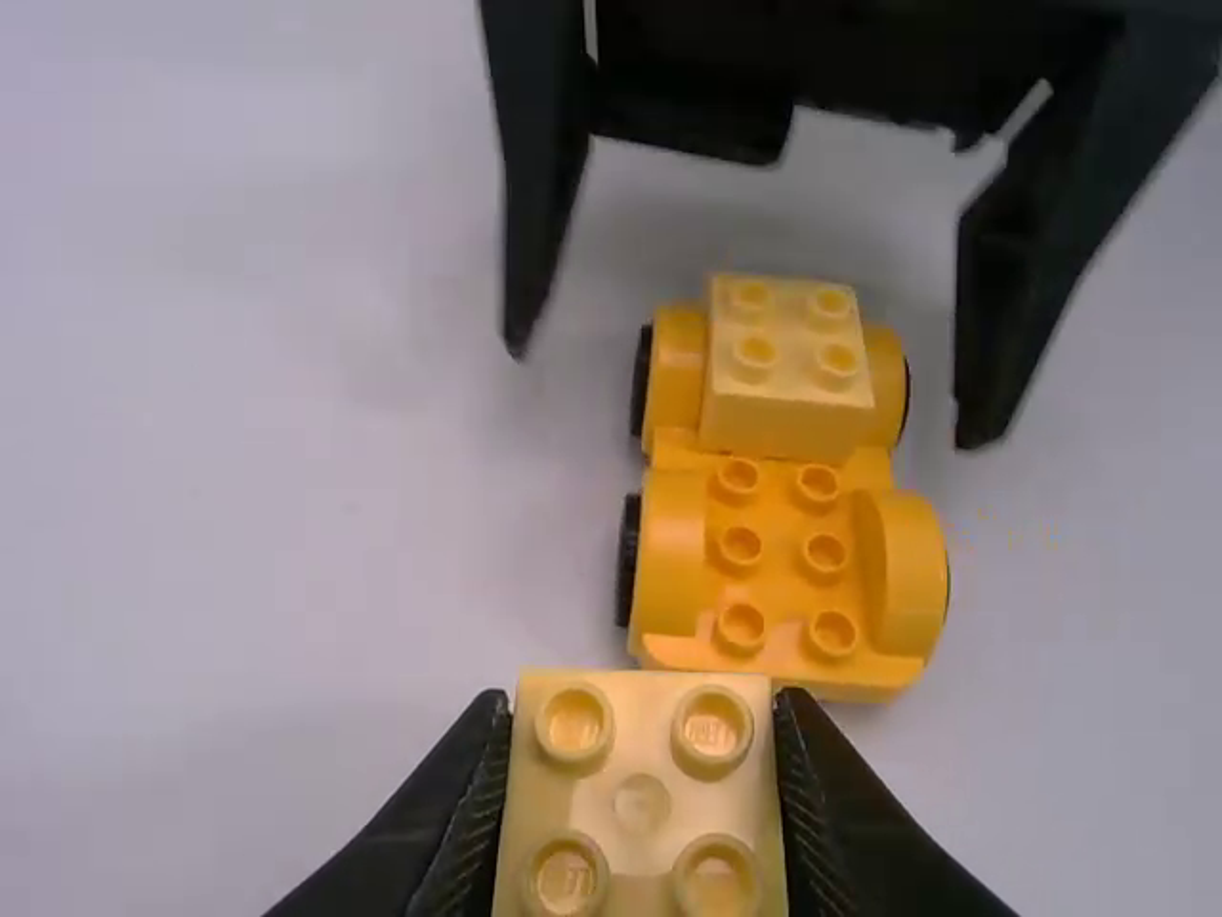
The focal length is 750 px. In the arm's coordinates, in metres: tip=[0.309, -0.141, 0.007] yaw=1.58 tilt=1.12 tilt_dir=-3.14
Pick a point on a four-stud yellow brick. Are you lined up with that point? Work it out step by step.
Four-stud yellow brick: pixel (644, 799)
Going straight down, the gripper lands at: (631, 736)
Error right in the image ≈ 0.001 m
Error up in the image ≈ -0.009 m
Image right, in the arm's axes = (cos(yaw), sin(yaw)) = (cos(1.58), sin(1.58)) = (-0.009, 1.000)
Image up, in the arm's axes = (-sin(yaw), cos(yaw)) = (-1.000, -0.009)
Move = error right * image right + error up * image up = 0.001 * (-0.009, 1.000) + (-0.009) * (-1.000, -0.009) = (0.009, 0.001) m
Goal = tip + move = (0.309, -0.141) + (0.009, 0.001) = (0.318, -0.140) m
Distance to move = sqrt(0.009^2 + 0.001^2) = 0.009 m
Lined up (within 0.02 m)? 0.009 < 0.02, so yes
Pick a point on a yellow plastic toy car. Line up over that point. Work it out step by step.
Yellow plastic toy car: pixel (778, 554)
Going straight down, the gripper lands at: (631, 736)
Error right in the image ≈ 0.028 m
Error up in the image ≈ 0.044 m
Image right, in the arm's axes = (cos(yaw), sin(yaw)) = (cos(1.58), sin(1.58)) = (-0.009, 1.000)
Image up, in the arm's axes = (-sin(yaw), cos(yaw)) = (-1.000, -0.009)
Move = error right * image right + error up * image up = 0.028 * (-0.009, 1.000) + 0.044 * (-1.000, -0.009) = (-0.044, 0.028) m
Goal = tip + move = (0.309, -0.141) + (-0.044, 0.028) = (0.265, -0.113) m
Distance to move = sqrt((-0.044)^2 + 0.028^2) = 0.052 m
Lined up before the move (within 0.02 m)? 0.052 >= 0.02, so no
